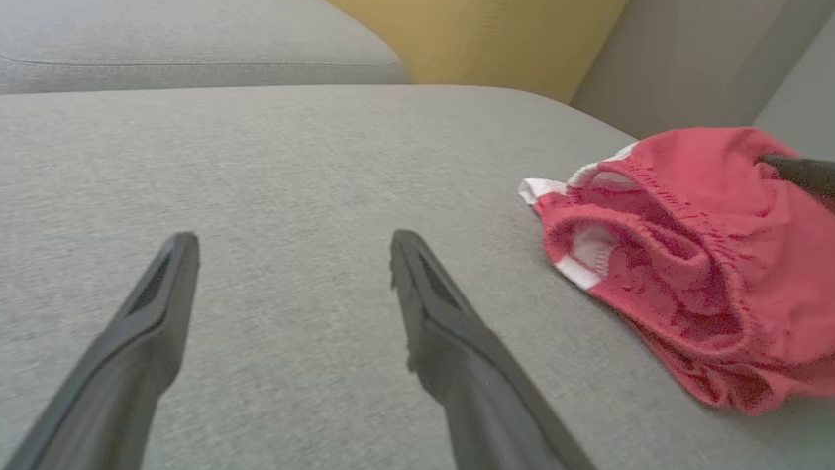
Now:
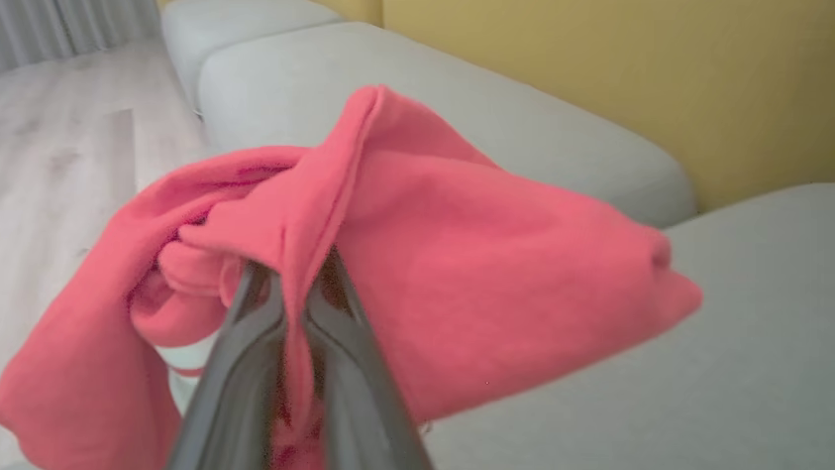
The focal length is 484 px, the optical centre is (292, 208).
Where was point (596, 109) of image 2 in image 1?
[352, 15]
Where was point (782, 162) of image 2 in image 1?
[482, 71]
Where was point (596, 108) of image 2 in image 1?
[352, 14]
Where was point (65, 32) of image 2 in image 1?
out of view
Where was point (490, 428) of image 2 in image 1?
[41, 137]
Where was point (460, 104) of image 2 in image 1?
out of view
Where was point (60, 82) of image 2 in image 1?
out of view
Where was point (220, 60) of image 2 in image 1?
out of view
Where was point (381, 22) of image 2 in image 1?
out of view
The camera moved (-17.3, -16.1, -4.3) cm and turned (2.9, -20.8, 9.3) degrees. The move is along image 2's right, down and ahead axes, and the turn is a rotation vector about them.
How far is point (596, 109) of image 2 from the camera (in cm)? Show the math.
Match in image 1: (352, 15)
Lens distortion: small
Corrected for the turn = (352, 15) rotated by (-2.9, 20.8, -9.3) degrees = (509, 1)
Disparity in y = 1 - 109 = -108 px
Pixels from centre = 1 - 208 = -207 px
Depth = (focal length * move down - pixels from centre * move ahead) / disparity = (484 * (-16.1) - (-207) * (-4.3)) / (-108) = (-7792.4 - 890.1) / (-108) = -8682.5 / (-108) = 80.4 cm
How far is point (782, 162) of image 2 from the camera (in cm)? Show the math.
Match in image 1: (482, 71)
Lens distortion: too large to triangulate
Depth by eye: about 59.8 cm
